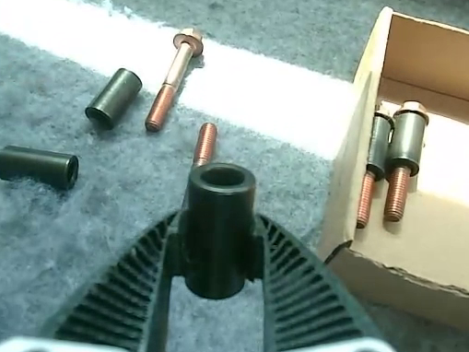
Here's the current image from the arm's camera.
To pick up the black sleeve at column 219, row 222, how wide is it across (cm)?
Just about 2.2 centimeters.
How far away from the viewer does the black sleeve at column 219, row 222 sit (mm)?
I'd say 111 millimeters.
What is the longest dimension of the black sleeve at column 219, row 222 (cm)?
It comes to about 3.8 centimeters.
